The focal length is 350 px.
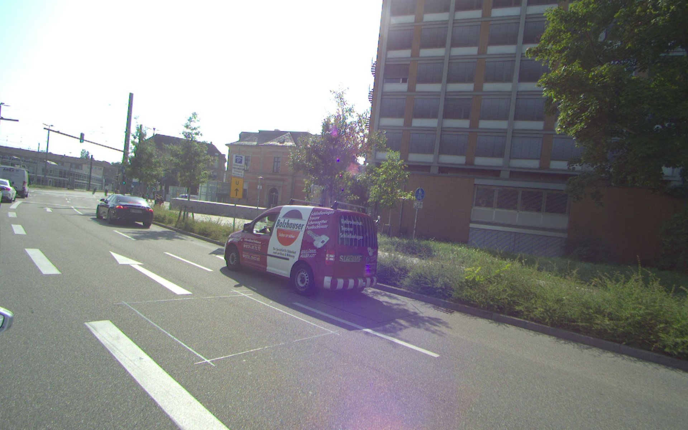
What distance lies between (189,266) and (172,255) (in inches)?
72.8

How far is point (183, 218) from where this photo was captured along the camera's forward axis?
67.2 feet

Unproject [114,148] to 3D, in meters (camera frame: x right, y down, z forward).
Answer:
(-22.19, -7.06, 33.89)

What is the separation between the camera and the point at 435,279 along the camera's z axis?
8313 mm

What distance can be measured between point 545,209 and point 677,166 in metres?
12.9

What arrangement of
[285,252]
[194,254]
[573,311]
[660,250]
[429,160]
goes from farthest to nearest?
[429,160] > [660,250] > [194,254] > [285,252] > [573,311]

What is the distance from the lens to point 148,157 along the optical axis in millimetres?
27716

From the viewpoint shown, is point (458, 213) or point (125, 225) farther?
point (458, 213)

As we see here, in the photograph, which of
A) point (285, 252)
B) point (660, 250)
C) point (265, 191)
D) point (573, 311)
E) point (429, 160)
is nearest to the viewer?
point (573, 311)

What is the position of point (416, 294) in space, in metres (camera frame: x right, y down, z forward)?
(1.63, 1.55, 8.12)

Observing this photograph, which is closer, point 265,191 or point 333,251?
point 333,251

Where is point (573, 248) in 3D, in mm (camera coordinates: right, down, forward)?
(13487, 1343, 20969)

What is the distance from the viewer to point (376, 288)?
23.8ft

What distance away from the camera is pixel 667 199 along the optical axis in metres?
20.3

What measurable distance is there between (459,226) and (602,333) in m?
18.5

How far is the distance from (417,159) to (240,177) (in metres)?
25.7

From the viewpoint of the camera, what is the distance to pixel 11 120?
92.9ft

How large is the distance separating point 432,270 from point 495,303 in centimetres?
184

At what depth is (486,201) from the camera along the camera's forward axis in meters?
24.1

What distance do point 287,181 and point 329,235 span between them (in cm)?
4949

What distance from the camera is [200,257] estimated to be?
33.7ft

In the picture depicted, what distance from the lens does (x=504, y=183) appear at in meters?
23.5

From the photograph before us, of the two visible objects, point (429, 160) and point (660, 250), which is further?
point (429, 160)
